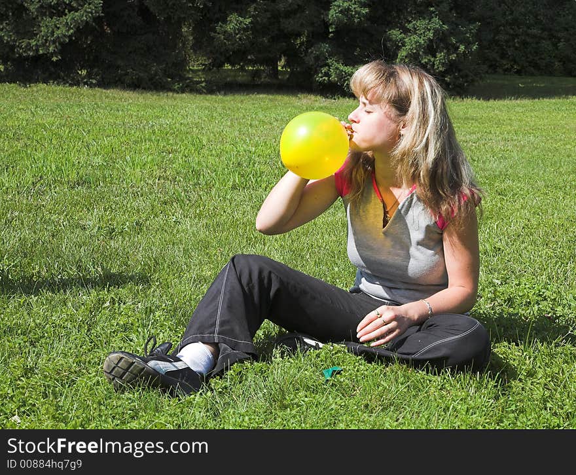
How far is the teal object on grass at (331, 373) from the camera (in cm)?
327.0
